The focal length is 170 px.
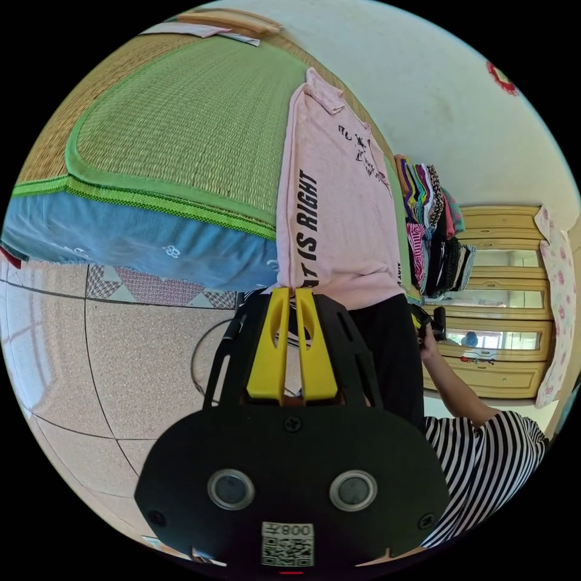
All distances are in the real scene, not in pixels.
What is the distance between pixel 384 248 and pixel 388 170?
623mm

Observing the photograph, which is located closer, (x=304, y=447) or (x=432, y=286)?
(x=304, y=447)

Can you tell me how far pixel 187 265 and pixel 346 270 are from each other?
28.9 centimetres

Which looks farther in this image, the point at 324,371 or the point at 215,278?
the point at 215,278

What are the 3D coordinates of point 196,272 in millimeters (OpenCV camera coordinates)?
(-184, -43, 289)

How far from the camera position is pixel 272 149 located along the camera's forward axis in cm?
21.7

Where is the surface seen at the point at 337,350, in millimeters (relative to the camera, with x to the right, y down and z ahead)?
(21, 26, 77)

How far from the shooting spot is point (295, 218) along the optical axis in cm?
23.8

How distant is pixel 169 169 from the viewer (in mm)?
124

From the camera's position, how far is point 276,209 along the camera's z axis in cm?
22.5

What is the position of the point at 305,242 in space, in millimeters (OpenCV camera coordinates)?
(17, -81, 254)

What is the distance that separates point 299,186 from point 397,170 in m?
1.310

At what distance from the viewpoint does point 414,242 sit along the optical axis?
0.926m

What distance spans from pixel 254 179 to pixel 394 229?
70.5cm

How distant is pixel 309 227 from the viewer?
0.856 ft

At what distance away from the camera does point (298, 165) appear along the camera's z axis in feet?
0.822

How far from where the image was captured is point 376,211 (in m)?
0.509

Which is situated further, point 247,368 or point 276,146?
point 276,146

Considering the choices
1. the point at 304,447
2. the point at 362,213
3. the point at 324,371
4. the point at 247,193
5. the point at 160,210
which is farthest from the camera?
the point at 362,213

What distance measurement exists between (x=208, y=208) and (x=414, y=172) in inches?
57.75

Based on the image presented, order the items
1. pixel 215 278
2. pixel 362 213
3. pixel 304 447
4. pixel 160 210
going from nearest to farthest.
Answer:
1. pixel 304 447
2. pixel 160 210
3. pixel 215 278
4. pixel 362 213

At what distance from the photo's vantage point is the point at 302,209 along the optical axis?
25.4 cm

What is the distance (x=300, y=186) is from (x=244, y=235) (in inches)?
5.51
